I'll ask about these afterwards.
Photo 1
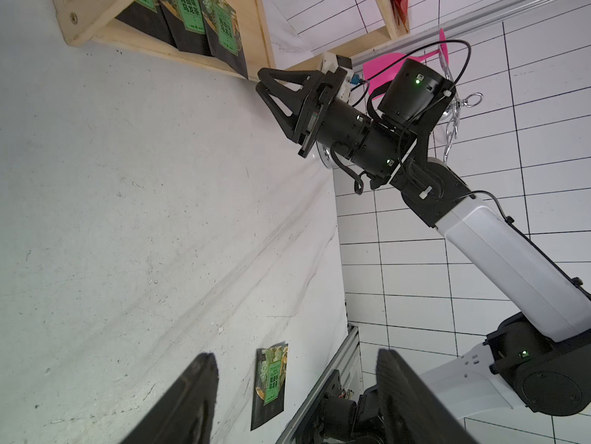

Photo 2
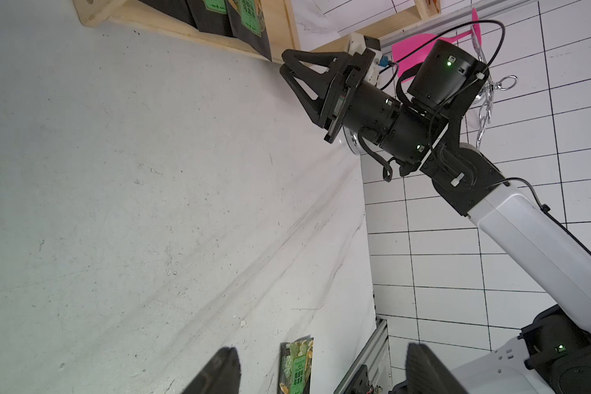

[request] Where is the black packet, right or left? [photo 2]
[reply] left
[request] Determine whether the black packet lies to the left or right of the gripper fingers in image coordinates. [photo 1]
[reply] left
